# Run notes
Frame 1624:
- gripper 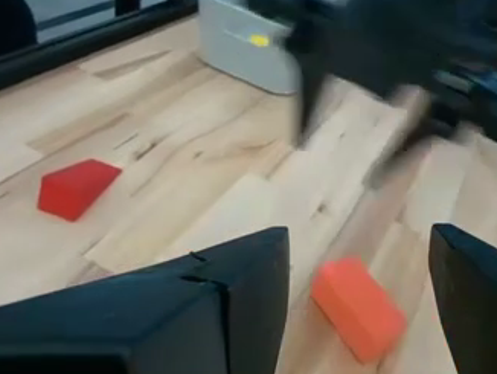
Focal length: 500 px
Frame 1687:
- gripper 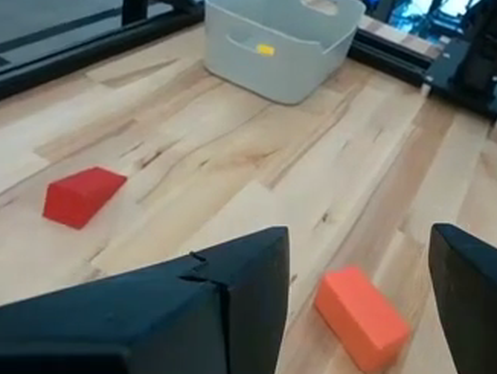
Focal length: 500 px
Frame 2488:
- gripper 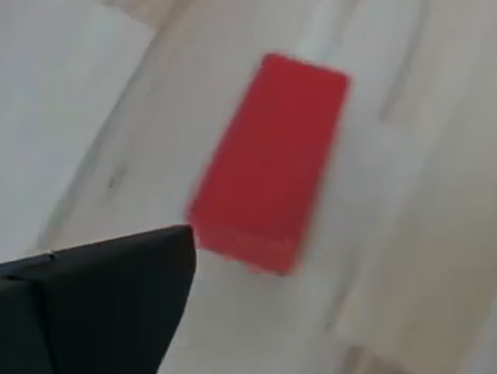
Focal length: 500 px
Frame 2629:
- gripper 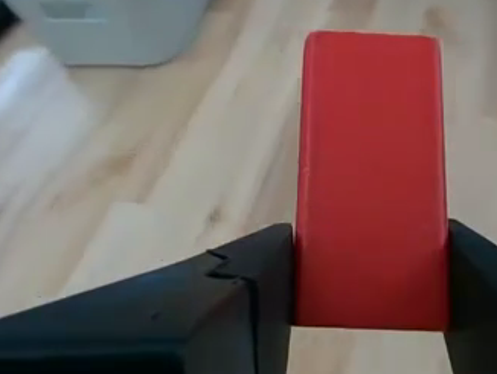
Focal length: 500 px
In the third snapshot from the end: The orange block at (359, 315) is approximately 4.2 centimeters in width.
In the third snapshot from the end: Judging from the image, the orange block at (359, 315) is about 7.1 centimeters long.
